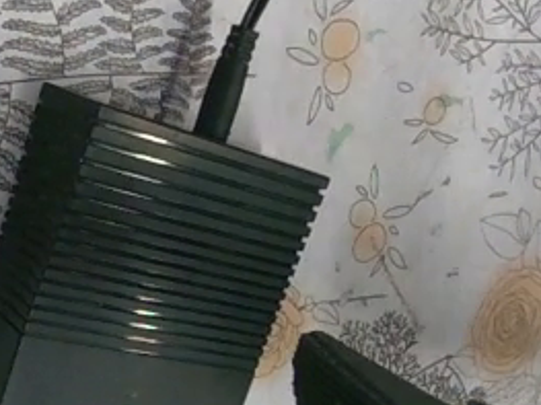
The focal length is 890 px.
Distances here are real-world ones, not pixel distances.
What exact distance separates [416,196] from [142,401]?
0.373 ft

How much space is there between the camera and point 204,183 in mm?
194

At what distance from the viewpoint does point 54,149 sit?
182mm

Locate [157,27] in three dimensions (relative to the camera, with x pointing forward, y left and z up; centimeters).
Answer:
(20.8, 2.7, 4.1)

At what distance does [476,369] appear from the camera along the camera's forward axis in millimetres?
314

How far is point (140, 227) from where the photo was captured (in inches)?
7.35

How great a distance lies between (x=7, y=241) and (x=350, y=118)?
0.105 m

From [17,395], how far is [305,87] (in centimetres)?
11.1

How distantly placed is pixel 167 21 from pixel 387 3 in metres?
0.068

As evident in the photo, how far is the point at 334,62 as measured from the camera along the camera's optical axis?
24.3cm

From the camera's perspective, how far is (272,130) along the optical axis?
236 mm

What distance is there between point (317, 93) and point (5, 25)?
0.295 feet

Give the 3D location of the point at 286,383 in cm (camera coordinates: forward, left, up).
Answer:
(26.4, -0.4, -5.3)

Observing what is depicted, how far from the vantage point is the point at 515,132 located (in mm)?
294

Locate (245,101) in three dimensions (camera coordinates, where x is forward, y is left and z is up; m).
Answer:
(0.229, 0.007, 0.025)

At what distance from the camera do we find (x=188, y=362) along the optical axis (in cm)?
20.4

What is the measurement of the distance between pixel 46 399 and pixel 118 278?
0.030 m

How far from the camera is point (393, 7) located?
0.251m
